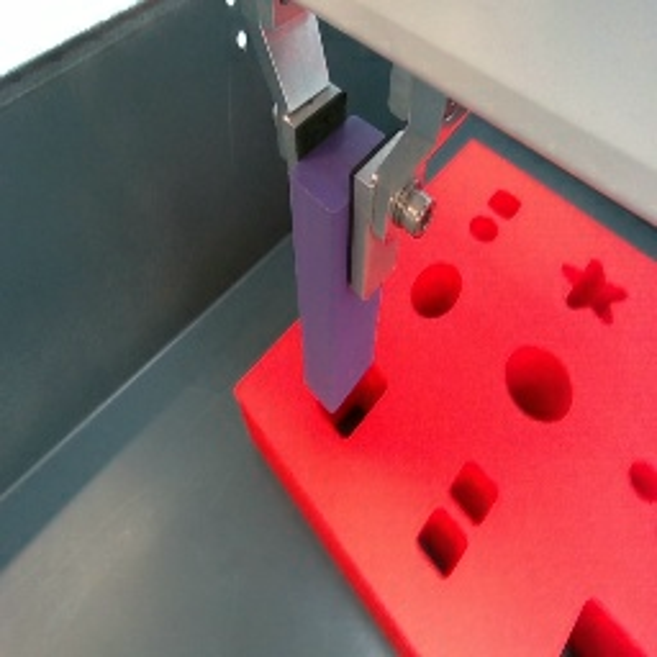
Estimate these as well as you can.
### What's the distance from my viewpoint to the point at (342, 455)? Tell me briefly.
Looks like 0.203 m.

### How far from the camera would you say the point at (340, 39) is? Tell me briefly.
About 0.303 m from the camera.

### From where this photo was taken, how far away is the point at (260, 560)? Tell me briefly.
Approximately 0.230 m.

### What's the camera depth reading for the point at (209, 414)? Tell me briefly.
0.271 m or so.

